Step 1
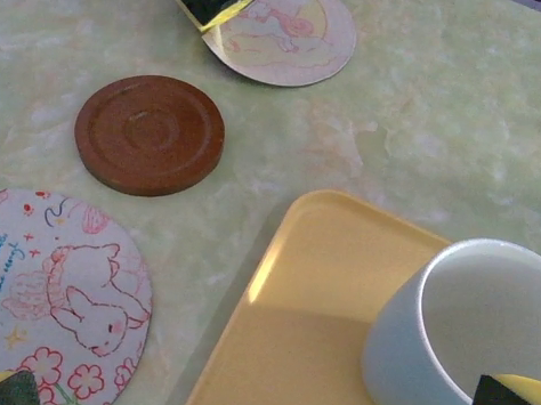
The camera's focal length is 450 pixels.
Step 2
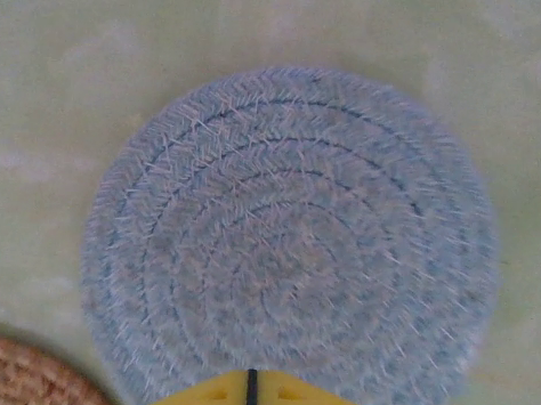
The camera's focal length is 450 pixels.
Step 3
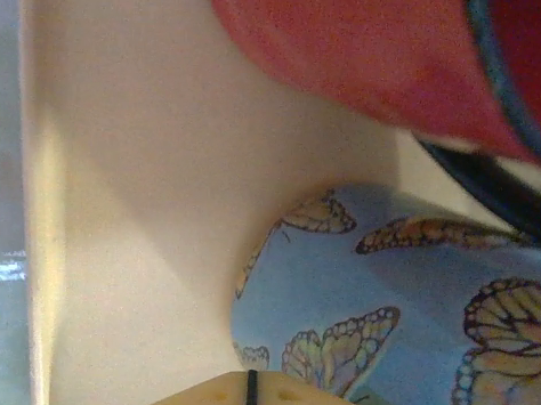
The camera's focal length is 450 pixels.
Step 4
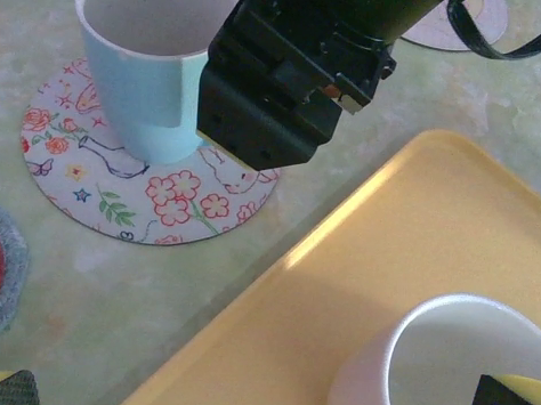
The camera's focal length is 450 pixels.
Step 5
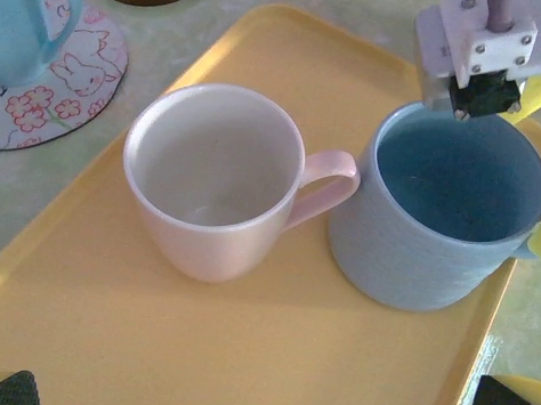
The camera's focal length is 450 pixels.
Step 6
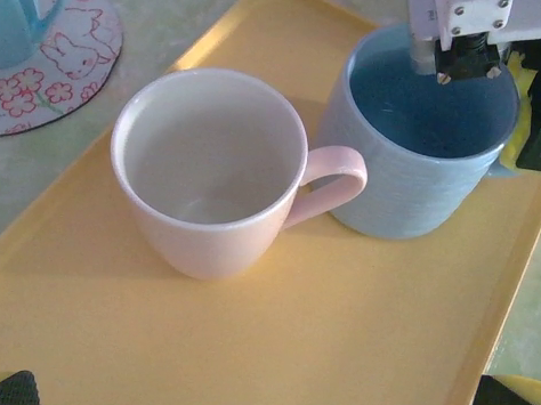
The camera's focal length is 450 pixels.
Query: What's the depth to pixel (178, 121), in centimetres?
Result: 21.9 centimetres.
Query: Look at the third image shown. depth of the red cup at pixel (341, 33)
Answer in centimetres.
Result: About 6.8 centimetres.
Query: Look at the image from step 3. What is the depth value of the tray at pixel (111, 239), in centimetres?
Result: It's about 12.3 centimetres away.
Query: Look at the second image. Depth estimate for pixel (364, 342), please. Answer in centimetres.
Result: 12.0 centimetres from the camera.
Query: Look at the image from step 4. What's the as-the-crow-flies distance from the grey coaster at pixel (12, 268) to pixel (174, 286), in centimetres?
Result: 9.3 centimetres
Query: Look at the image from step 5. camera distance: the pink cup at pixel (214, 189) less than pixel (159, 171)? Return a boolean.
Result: false
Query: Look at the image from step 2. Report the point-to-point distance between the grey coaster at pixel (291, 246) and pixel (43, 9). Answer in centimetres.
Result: 8.3 centimetres or so.
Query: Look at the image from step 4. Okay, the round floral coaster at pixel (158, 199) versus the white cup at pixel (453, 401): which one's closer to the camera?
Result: The white cup is the nearer one.
